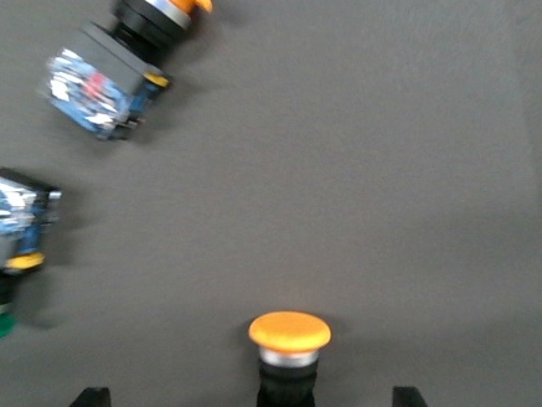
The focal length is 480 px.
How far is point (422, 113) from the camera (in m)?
0.23
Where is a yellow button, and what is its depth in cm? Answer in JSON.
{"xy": [277, 331], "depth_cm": 22.6}
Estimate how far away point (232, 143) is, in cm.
23.4
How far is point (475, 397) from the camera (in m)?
0.26
